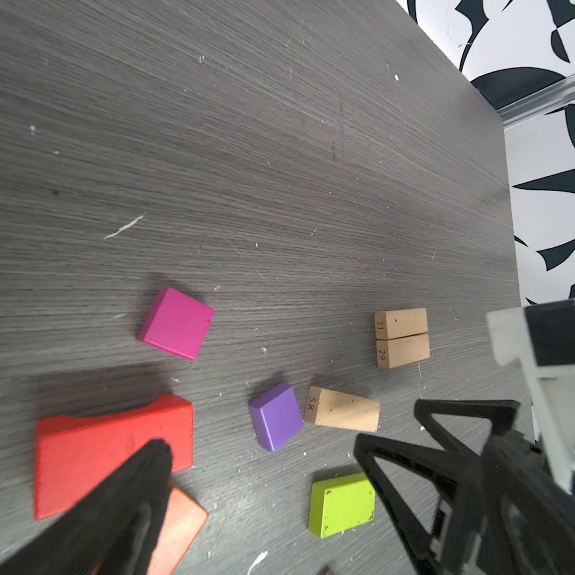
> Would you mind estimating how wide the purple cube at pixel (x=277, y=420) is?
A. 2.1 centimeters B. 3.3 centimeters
B.
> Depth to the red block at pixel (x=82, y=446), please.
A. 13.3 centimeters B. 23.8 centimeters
A.
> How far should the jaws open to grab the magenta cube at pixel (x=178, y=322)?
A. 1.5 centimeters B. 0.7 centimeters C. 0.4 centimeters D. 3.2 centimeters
D.
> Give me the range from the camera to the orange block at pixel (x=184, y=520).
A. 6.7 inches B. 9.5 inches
A.
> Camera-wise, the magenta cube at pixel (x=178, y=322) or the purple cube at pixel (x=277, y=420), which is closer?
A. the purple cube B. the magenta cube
B.
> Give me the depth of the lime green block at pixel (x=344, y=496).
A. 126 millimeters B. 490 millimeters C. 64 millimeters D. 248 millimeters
D.
